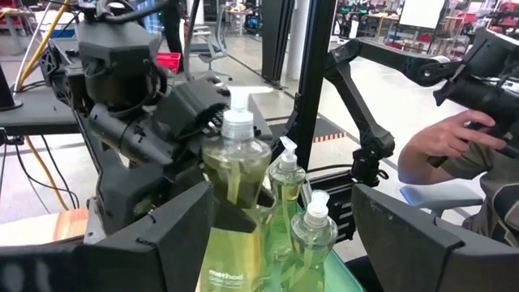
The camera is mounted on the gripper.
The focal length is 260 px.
If the end effector should aim straight at the bottle at 314,227, what in-plane move is needed?
Answer: Right: 5.5cm, down: 14.9cm
Measured only along the gripper's pointing direction, how far away from the fingertips is the bottle at 314,227?
Answer: 17.8cm
